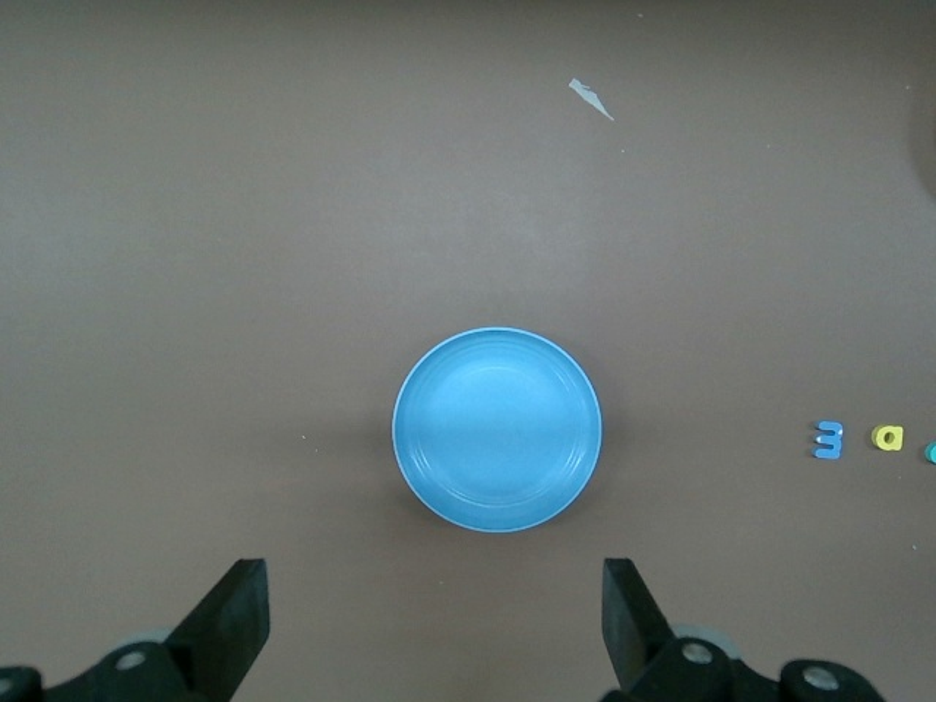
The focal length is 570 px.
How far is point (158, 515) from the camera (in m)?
0.576
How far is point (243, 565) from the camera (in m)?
0.151
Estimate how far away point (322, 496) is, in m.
0.570
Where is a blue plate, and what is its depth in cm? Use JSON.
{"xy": [495, 416], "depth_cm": 55.3}
